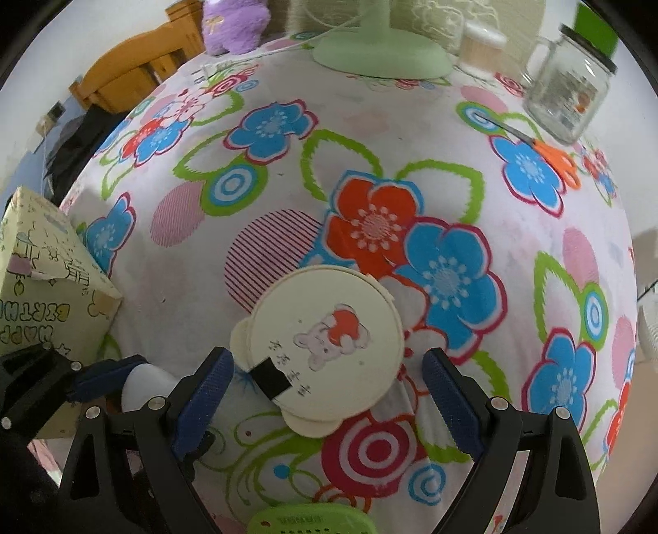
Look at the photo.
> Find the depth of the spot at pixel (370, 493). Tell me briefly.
Close to 9 centimetres.
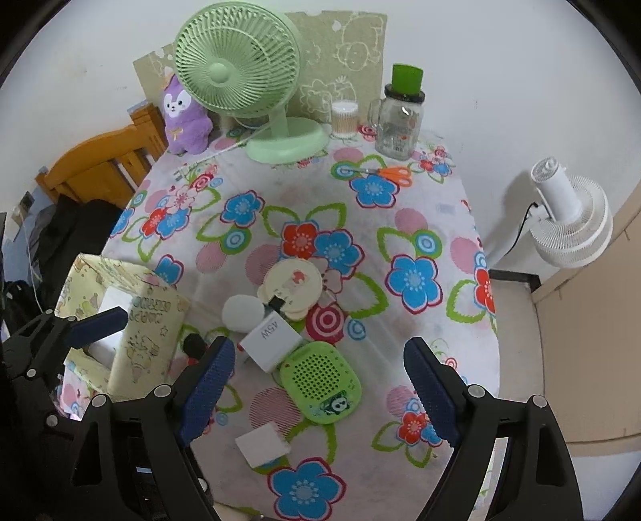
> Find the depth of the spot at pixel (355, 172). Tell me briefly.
Close to 41 centimetres.
